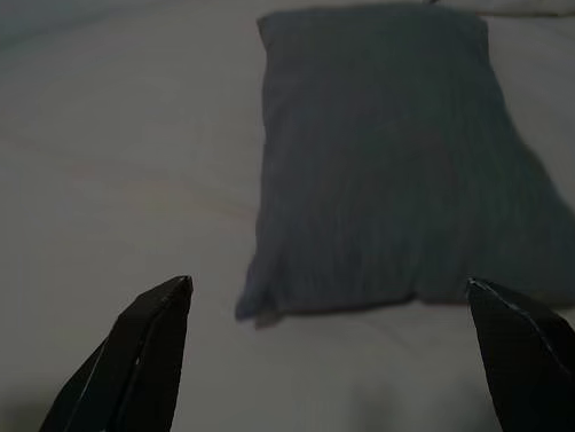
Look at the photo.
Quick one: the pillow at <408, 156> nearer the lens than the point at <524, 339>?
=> no
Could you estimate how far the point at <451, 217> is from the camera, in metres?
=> Depth: 0.328 m.
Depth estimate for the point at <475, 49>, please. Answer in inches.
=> I'd say 19.9 in.
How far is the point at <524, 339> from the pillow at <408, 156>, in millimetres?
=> It's about 291 mm.
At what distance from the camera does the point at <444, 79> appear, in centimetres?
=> Close to 43.2 cm.
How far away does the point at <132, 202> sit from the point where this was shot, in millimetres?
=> Maybe 512 mm.
